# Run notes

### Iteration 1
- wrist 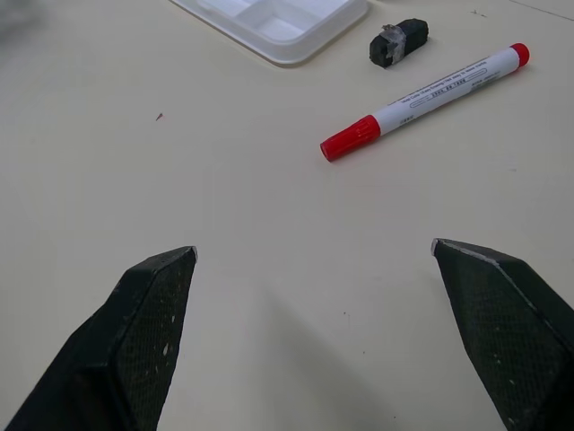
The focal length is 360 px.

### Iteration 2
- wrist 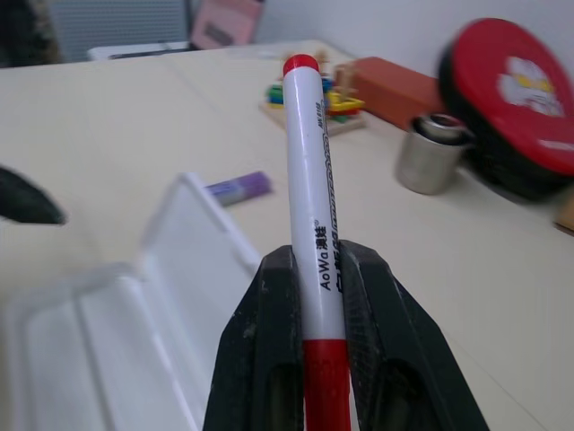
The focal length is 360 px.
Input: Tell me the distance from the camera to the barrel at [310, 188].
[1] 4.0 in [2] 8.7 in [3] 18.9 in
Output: 1
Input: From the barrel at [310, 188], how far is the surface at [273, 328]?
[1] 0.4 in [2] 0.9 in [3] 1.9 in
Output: 3
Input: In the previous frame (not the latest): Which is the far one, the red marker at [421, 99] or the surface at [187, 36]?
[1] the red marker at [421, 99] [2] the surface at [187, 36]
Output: 2
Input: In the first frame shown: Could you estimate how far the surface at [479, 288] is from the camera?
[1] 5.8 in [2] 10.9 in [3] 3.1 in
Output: 3
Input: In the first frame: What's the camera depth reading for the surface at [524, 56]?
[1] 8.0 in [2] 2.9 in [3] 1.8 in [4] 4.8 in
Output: 1
